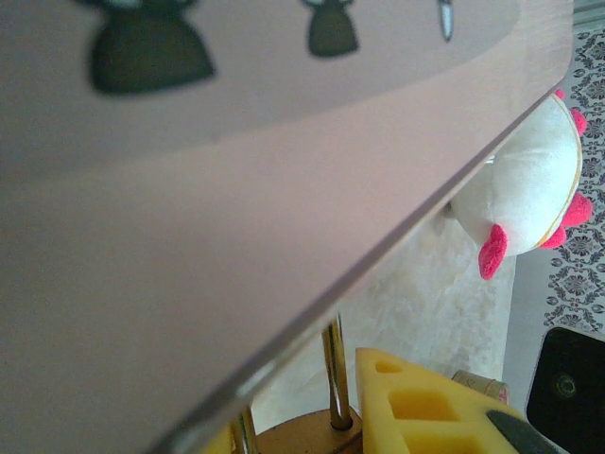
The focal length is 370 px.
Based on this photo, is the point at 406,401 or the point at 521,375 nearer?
the point at 406,401

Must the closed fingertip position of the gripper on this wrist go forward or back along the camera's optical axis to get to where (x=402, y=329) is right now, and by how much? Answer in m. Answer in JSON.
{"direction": "forward", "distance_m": 0.156}

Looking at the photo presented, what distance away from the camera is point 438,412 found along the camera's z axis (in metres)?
0.063

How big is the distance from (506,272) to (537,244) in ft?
0.866

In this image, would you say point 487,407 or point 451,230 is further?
point 451,230

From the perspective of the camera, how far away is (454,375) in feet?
1.157

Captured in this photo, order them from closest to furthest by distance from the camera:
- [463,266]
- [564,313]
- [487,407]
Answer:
1. [487,407]
2. [463,266]
3. [564,313]

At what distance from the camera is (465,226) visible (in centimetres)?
27.2

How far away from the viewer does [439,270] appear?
293mm

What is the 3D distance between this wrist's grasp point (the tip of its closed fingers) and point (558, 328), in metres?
0.107

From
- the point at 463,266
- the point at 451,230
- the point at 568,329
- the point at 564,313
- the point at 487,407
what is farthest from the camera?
the point at 564,313

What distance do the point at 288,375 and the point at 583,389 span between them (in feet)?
0.358

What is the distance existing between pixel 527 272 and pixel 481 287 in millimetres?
257

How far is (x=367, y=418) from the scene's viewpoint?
0.060 metres

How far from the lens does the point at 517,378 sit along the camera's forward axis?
1.929ft

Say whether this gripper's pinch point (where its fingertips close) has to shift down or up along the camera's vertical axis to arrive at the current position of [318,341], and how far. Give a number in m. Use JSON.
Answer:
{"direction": "down", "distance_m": 0.019}

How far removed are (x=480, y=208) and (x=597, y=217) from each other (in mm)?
440

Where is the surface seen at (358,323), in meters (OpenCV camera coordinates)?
(0.034, 0.052, 0.204)

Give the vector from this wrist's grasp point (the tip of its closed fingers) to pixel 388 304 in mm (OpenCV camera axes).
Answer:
(56, 11, 136)

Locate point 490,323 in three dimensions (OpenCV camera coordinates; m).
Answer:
(0.236, 0.113, 0.449)

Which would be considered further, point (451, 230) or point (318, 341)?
point (451, 230)

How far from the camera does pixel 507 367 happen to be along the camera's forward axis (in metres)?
0.598

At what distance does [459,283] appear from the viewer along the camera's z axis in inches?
13.33

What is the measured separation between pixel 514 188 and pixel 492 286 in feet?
0.820

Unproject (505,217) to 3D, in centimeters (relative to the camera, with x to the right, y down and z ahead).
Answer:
(13.6, -0.8, 24.0)

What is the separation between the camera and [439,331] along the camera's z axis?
30.7cm

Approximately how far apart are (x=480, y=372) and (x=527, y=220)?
0.275 m
